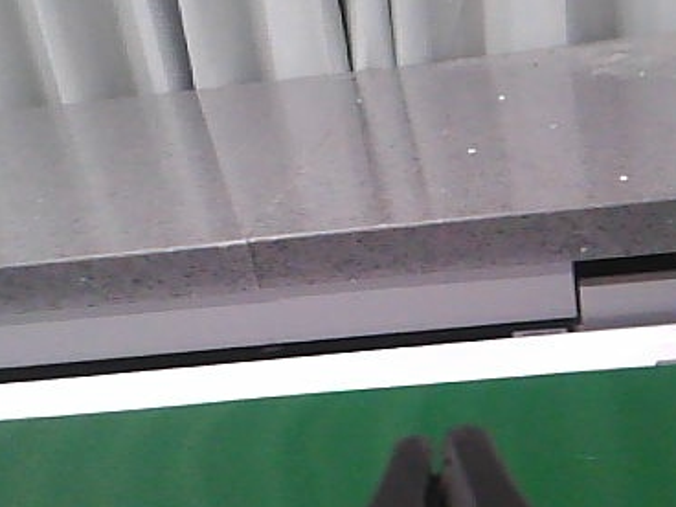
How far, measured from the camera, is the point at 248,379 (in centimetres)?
64.7

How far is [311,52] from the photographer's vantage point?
3.663 ft

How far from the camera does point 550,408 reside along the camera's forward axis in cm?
41.6

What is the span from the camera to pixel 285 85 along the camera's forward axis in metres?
1.130

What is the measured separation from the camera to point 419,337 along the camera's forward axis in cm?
64.9

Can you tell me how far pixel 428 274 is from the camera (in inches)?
24.47

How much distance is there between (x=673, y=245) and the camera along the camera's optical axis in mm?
572

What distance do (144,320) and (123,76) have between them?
618 millimetres

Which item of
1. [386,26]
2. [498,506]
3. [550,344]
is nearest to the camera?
[498,506]

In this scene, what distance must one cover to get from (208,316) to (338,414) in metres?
0.241

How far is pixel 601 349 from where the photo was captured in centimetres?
58.6

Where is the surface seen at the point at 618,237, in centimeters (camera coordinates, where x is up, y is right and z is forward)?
(1.0, 18.5, 57.8)

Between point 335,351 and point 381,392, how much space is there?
20.7 cm

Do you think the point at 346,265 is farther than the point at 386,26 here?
No

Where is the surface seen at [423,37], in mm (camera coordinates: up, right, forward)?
(262, 104, 1090)

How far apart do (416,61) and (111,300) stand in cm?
57.9

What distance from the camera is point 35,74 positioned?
48.21 inches

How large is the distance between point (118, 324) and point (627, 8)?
28.28 inches

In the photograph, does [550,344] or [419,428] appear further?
[550,344]

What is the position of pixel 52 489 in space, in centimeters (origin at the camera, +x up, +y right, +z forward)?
(-11.1, -13.3, 44.6)

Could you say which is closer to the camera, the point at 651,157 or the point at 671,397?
the point at 671,397

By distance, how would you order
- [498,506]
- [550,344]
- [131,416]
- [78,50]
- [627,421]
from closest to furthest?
[498,506] < [627,421] < [131,416] < [550,344] < [78,50]

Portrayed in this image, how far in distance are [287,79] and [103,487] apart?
78.0 centimetres
